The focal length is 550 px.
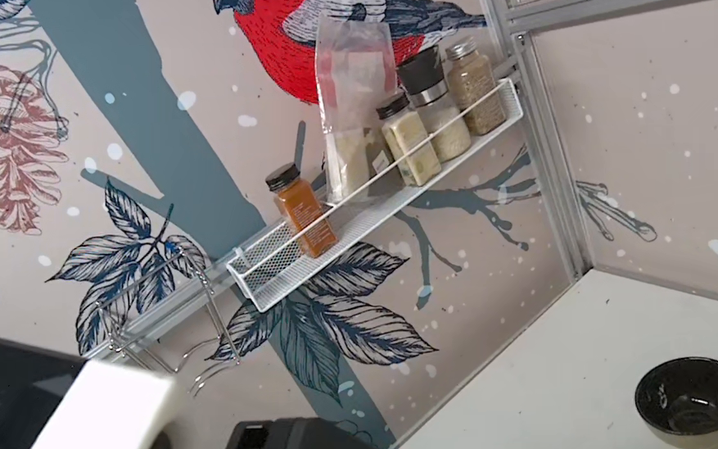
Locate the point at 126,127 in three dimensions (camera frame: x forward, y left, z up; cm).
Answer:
(69.0, 27.4, 10.0)

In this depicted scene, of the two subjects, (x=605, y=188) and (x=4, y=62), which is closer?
(x=4, y=62)

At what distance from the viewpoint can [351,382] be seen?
0.868 m

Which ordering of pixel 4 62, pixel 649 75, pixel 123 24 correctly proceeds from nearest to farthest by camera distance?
pixel 4 62 < pixel 123 24 < pixel 649 75

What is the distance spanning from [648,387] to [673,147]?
32.6 cm

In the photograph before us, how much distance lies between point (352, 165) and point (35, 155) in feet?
1.180

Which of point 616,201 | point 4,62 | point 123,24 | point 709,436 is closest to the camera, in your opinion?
point 709,436

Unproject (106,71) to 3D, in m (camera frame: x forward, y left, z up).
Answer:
(0.677, 0.287, 0.155)

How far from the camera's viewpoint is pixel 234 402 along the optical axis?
31.01 inches

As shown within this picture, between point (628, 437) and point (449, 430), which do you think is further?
point (449, 430)

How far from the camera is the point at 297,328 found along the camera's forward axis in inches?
32.17

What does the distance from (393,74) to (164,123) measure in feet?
0.969

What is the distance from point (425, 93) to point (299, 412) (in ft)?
1.549

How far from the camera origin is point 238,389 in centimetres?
78.8

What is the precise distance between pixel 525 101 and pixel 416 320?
37.2 centimetres

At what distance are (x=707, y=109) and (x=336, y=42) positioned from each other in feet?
1.549

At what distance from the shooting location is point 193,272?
2.428 ft

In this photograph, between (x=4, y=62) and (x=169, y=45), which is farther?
(x=169, y=45)

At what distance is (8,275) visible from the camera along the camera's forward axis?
64.9 centimetres

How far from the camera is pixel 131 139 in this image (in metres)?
0.693

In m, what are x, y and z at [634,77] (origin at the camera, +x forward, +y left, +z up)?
(0.779, -0.376, 0.179)

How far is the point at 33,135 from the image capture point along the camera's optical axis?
25.60 inches

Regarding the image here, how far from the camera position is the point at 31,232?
25.85 inches
